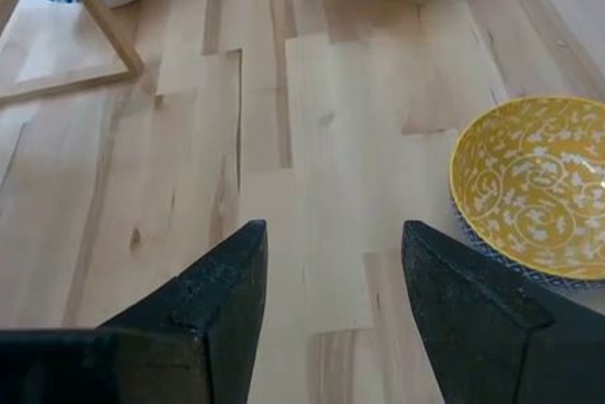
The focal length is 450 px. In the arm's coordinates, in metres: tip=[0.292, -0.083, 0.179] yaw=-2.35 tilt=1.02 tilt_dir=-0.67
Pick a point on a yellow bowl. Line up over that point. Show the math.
Yellow bowl: at (570, 186)
Where the gripper would land: (368, 389)
Gap right in the picture ≈ 0.144 m
Gap up in the picture ≈ 0.112 m
Picture right, in the arm's axes = (cos(yaw), sin(yaw)) = (cos(-2.35), sin(-2.35)) = (-0.703, -0.711)
Picture up, in the arm's axes = (-sin(yaw), cos(yaw)) = (0.711, -0.703)
Move = gap right × picture right + gap up × picture up = 0.144 × (-0.703, -0.711) + 0.112 × (0.711, -0.703) = (-0.022, -0.181) m
Target = tip + move = (0.292, -0.083) + (-0.022, -0.181) = (0.270, -0.264) m
Distance to move = √((-0.022)² + (-0.181)²) = 0.182 m
Lined up before the move (within 0.02 m)? 0.182 ≥ 0.02, so no
